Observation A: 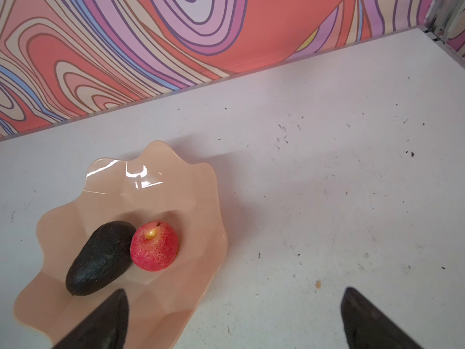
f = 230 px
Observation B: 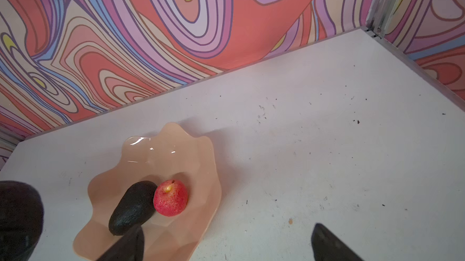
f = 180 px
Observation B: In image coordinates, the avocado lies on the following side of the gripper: left.
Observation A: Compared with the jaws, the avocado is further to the left in the image.
